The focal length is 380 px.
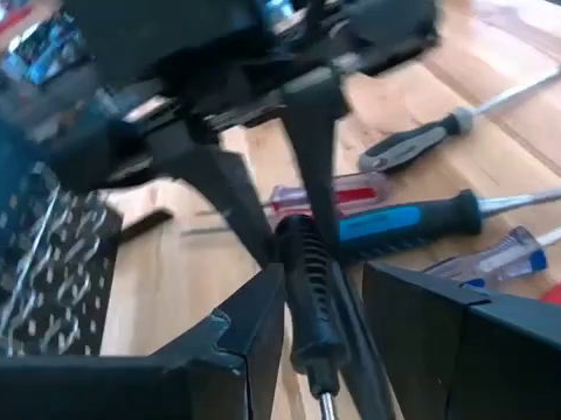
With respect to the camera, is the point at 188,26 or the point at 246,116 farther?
the point at 246,116

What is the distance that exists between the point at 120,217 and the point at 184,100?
1.090ft

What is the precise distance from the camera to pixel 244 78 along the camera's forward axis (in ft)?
0.531

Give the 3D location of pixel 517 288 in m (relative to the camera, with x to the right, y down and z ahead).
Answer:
(0.146, 0.049, 0.224)

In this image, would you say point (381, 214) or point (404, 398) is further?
point (381, 214)

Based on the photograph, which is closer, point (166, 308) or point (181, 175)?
point (181, 175)

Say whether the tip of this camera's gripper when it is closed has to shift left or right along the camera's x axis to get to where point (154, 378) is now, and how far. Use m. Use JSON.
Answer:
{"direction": "left", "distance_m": 0.026}

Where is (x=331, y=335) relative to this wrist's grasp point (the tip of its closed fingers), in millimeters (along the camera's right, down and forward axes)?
(3, 25, 25)

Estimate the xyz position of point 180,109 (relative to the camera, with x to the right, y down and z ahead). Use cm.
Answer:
(-4.5, -4.5, 17.2)

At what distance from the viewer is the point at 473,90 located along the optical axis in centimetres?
35.8

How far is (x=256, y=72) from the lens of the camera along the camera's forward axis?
0.164 metres

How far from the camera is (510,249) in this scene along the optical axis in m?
0.220

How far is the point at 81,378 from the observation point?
0.117 feet

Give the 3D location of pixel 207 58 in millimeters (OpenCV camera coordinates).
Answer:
(-30, -62, 157)

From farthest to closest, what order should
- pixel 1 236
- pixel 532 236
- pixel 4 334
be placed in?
pixel 1 236, pixel 4 334, pixel 532 236

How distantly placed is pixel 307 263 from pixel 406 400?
0.090 meters

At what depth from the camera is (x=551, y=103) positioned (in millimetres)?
303

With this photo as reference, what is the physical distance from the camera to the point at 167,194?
0.508 meters

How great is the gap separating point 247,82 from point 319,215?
0.067m

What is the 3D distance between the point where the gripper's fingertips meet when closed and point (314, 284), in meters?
0.050

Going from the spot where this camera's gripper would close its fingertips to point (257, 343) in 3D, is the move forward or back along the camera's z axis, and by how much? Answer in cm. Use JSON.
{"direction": "back", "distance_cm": 4.5}

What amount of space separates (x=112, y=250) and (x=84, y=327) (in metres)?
0.117

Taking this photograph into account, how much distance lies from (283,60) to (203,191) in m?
0.069

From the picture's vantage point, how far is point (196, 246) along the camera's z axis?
0.405 meters

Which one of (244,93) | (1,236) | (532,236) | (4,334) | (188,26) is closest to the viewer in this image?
(188,26)

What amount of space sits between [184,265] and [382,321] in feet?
1.071

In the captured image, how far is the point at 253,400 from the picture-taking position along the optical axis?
6.2 centimetres
